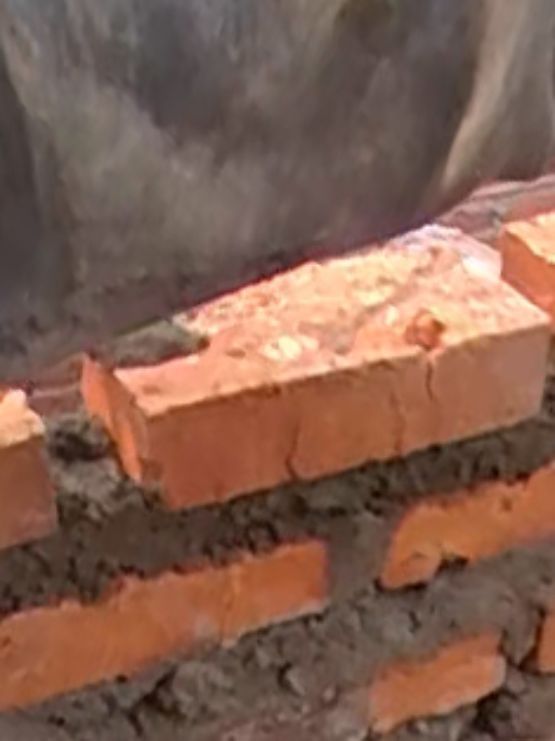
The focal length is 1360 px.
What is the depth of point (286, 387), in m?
0.509
